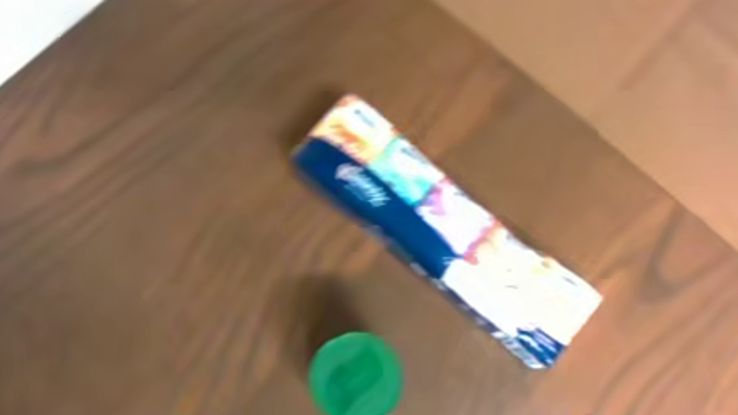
1. Estimate the actual length of the colourful tissue pack.
(a) 58 mm (b) 27 mm (c) 268 mm (d) 125 mm
(c)
2. How wide is the colourful tissue pack, so I know how far to open the claw?
(a) 73 mm (b) 113 mm (c) 175 mm (d) 47 mm
(a)
3. What depth does the camera see the colourful tissue pack at?
(a) 432 mm (b) 219 mm (c) 307 mm (d) 156 mm
(a)
4. Can you tell how far the green-capped bottle is from the camera?
(a) 381 mm (b) 560 mm
(a)
